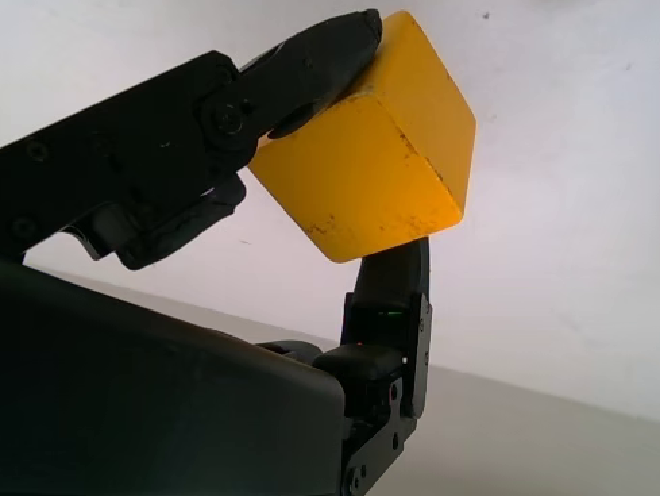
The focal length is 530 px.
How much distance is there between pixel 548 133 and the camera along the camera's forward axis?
0.345 metres

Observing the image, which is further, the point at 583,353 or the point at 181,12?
the point at 583,353

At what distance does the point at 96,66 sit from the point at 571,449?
2.587 ft

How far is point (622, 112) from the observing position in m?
0.325

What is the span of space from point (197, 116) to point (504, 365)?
0.687 meters

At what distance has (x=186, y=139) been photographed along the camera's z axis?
8.5 centimetres

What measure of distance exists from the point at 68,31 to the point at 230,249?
0.881 feet

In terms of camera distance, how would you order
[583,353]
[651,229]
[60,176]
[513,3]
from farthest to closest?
[583,353]
[651,229]
[513,3]
[60,176]

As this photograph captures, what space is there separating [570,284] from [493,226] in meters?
0.122

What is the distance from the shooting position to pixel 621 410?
78.7 cm

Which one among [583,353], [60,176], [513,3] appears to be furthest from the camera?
[583,353]

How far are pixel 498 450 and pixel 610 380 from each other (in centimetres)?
18.2

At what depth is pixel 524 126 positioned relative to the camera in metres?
0.342

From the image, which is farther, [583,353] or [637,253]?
[583,353]

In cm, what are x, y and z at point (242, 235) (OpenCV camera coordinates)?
(-8.6, -1.2, 51.4)

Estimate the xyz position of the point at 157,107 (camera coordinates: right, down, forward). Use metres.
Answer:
(-0.027, -0.022, 0.081)

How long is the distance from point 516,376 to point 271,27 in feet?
1.960

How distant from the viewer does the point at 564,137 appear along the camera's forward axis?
1.139 ft

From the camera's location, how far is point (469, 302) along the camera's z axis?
563mm

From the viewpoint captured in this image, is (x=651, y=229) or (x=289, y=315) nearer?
(x=651, y=229)

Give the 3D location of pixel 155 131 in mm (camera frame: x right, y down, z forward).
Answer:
(-27, -18, 81)

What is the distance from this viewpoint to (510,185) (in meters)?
0.394

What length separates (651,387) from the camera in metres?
0.690
